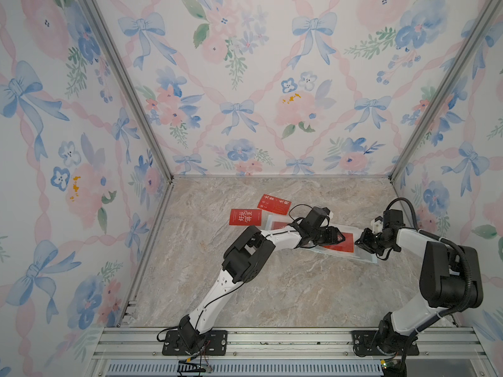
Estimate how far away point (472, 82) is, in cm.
79.2
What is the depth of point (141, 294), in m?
0.859
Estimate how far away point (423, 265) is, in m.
0.533
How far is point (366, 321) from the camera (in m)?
0.803
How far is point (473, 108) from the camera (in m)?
0.796
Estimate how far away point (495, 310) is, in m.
0.704
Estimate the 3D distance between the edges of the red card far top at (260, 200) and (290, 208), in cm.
14.8
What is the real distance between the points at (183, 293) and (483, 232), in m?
1.029
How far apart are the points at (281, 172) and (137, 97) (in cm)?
71.8
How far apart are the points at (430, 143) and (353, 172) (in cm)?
36.5
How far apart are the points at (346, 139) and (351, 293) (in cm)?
67.6
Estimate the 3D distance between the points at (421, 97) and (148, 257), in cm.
128.5
